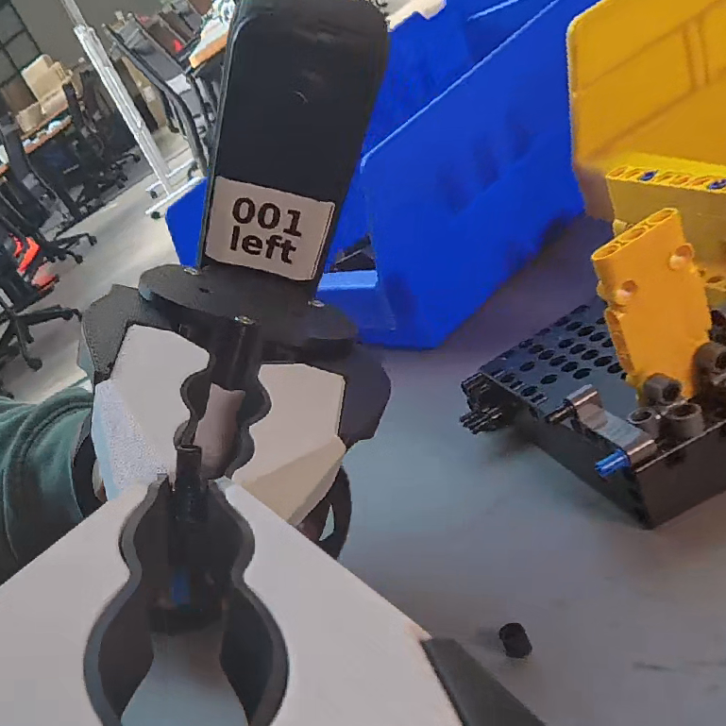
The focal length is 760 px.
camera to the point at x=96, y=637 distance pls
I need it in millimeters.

It's 84 millimeters away.

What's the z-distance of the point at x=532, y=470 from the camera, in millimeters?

Estimated at 307 millimeters.

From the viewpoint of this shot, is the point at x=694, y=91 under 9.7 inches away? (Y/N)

N

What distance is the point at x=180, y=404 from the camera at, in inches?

7.2 inches, roughly.

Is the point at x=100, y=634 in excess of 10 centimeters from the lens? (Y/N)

N

